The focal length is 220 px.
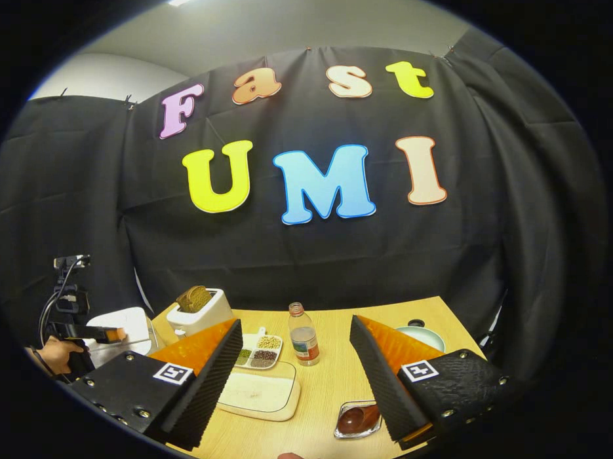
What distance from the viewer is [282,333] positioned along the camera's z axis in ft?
1.940

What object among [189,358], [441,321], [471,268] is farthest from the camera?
[471,268]

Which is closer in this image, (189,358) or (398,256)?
(189,358)

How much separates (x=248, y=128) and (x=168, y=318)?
0.824 meters

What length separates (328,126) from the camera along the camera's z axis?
2.410ft

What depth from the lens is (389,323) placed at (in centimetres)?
56.1

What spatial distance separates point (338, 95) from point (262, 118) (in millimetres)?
340

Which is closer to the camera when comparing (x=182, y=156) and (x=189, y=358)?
(x=189, y=358)

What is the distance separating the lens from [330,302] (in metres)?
0.800

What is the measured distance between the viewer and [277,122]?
2.447 ft

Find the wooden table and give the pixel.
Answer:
(333, 392)

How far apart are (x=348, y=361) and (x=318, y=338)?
13.8 cm

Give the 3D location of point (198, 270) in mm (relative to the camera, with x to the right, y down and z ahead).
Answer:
(-481, 206, 841)

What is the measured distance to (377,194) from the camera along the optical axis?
736 millimetres

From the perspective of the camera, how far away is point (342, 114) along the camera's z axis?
72.3 cm

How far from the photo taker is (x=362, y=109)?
711 millimetres

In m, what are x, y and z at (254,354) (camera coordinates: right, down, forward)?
(-0.141, 0.399, 0.484)

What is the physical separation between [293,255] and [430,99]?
3.307 feet
